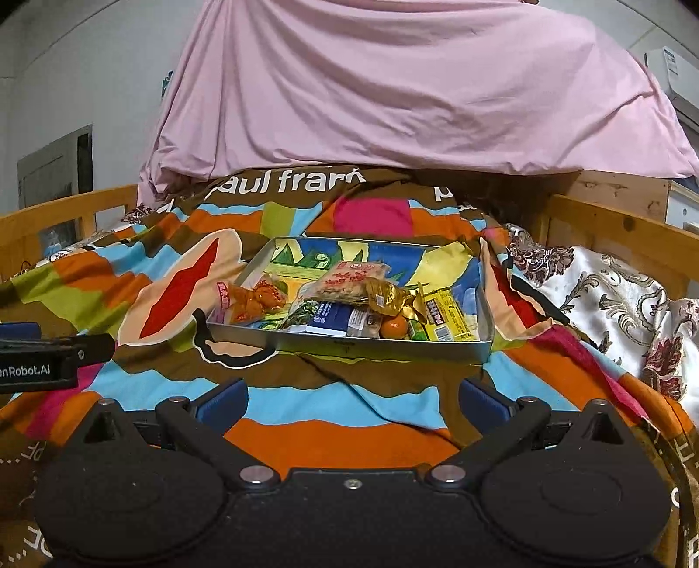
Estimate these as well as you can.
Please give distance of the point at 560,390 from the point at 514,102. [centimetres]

About 60.9 cm

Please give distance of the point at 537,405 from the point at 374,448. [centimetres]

About 17.1 cm

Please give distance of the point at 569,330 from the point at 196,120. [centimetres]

About 103.7 cm

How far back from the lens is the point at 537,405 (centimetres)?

About 8.1 cm

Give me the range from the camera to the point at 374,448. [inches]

About 9.0 in

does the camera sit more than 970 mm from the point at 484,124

Nope

